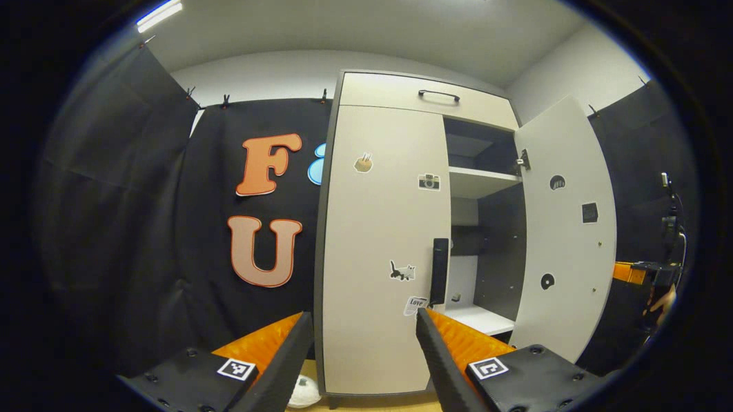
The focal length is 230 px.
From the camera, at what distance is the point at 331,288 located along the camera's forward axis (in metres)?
0.40

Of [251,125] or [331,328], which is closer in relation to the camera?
[331,328]

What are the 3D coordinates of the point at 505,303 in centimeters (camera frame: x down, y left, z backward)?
(32.7, -41.9, -50.3)

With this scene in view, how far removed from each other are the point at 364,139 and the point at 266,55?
2362 mm

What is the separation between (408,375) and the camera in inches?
14.80

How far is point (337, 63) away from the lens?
176.6 centimetres

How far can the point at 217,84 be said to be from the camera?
156.5cm

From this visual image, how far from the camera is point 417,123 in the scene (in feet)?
1.61

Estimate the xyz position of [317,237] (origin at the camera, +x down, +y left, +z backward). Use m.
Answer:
(0.070, 0.095, -0.419)

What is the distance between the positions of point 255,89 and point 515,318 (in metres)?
2.46

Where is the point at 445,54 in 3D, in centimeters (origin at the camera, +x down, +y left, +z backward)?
(-189.4, -87.4, -175.7)

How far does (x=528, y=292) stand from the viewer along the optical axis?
41.3 centimetres

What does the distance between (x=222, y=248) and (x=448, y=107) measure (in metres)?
1.00

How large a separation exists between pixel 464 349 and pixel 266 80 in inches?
92.81

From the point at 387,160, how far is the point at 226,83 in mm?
2269

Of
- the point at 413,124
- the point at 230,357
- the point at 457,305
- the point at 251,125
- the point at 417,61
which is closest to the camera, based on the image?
the point at 230,357

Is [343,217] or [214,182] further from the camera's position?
[214,182]

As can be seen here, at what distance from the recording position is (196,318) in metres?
0.62

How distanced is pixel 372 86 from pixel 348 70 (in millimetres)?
113

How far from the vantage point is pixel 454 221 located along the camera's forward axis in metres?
0.75

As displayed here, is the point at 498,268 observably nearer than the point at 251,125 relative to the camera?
Yes

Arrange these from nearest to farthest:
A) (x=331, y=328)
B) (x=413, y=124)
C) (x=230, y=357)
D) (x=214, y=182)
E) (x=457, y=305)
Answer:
1. (x=230, y=357)
2. (x=331, y=328)
3. (x=413, y=124)
4. (x=457, y=305)
5. (x=214, y=182)

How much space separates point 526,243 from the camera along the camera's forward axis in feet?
1.53
